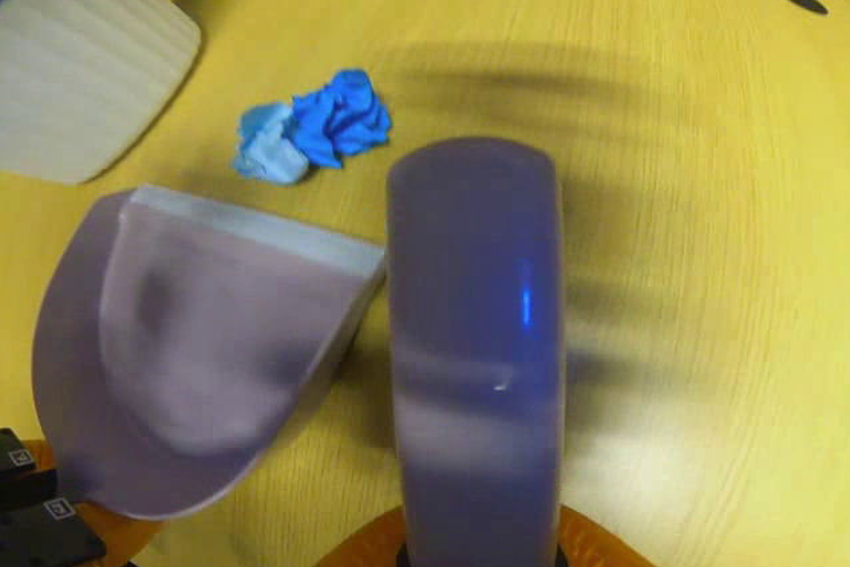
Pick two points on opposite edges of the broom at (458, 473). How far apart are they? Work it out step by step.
Real span ≈ 3.4 cm
Edge pixels: (402, 475), (560, 470)
Span in pixels = √((560 - 402)² + (475 - 470)²) = 158 px
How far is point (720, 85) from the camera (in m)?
0.157
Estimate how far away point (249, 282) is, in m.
0.195
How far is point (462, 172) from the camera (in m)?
0.075
